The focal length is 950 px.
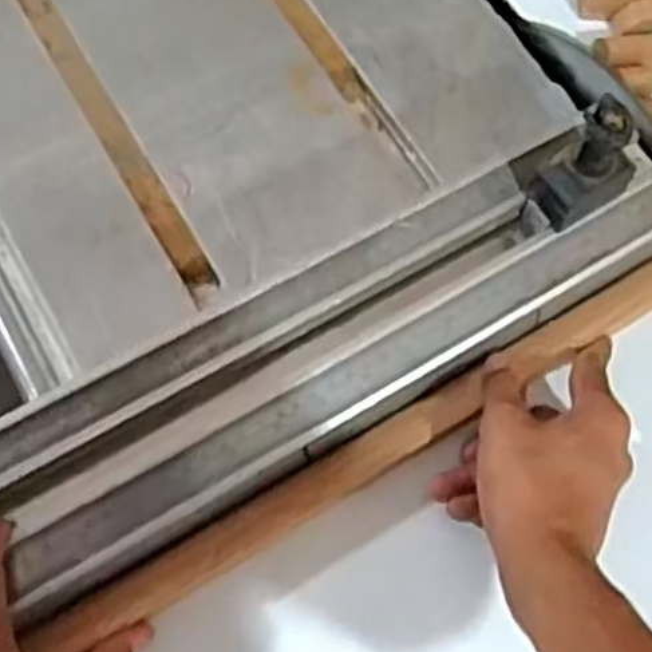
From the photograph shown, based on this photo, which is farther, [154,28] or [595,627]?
[154,28]

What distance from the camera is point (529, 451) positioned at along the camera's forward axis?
44.9 cm

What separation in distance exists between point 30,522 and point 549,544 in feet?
0.77

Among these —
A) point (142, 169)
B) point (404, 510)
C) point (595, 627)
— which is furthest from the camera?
point (142, 169)

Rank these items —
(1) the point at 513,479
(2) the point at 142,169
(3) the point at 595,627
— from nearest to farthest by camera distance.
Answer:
(3) the point at 595,627, (1) the point at 513,479, (2) the point at 142,169

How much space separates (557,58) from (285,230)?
0.726 feet

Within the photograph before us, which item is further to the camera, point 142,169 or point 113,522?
point 142,169

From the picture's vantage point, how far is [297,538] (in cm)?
49.3

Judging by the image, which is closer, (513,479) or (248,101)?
(513,479)

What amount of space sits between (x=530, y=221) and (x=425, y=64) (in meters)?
0.16

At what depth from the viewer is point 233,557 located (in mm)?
486

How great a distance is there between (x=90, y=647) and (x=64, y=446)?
9.4 centimetres

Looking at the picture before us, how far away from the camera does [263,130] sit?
60.1cm

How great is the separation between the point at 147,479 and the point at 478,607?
17.6 cm

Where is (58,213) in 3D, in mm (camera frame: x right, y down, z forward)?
(-159, -67, 570)

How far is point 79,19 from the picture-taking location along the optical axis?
2.049 feet

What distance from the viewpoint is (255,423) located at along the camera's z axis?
46.8 cm

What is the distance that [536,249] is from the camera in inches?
19.87

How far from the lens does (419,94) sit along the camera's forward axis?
609 mm

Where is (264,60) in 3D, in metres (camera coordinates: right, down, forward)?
(-0.041, -0.176, 0.622)

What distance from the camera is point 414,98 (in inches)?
23.91

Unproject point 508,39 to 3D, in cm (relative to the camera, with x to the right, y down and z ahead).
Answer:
(12.3, -19.3, 62.4)

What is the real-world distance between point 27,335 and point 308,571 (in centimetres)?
21.7
